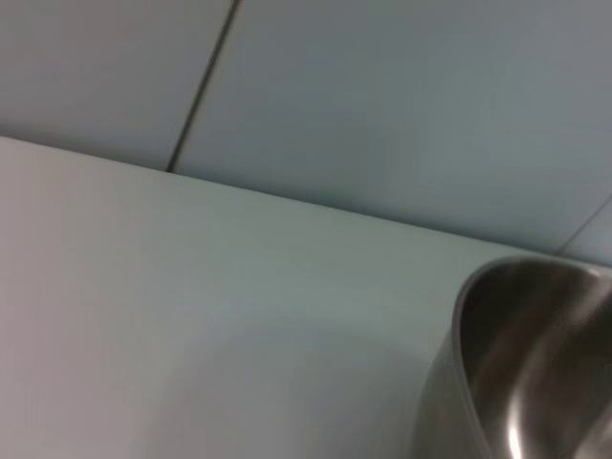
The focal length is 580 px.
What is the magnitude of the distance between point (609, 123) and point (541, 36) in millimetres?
121

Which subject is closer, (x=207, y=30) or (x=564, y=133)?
(x=207, y=30)

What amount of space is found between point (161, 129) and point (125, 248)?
0.321 ft

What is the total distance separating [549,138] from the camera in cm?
45.7

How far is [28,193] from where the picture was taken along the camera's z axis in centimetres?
29.2

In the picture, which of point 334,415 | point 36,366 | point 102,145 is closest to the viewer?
point 36,366

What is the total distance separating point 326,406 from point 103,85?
214 mm

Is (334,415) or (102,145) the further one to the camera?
(102,145)

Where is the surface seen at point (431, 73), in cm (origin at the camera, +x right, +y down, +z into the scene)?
(8.7, -10.5, 38.7)

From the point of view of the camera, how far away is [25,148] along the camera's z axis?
1.043 ft

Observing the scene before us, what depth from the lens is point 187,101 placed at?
0.353 metres

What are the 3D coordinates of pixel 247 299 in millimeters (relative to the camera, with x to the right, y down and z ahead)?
(-27, 36, 305)

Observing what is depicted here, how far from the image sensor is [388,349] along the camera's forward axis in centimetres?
32.7

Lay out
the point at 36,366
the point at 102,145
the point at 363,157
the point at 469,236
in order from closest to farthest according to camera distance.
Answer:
1. the point at 36,366
2. the point at 102,145
3. the point at 363,157
4. the point at 469,236

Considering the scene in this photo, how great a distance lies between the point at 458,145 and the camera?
43.7 cm

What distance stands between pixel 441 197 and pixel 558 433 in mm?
215

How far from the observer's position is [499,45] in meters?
0.386

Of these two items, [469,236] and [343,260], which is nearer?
[343,260]

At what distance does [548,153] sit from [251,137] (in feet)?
0.806

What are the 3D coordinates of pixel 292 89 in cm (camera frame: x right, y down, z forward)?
(-0.5, -9.0, 36.9)

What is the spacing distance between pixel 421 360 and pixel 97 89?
0.789 feet

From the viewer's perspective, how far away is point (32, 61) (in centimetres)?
30.7

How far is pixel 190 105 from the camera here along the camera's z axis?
355 millimetres
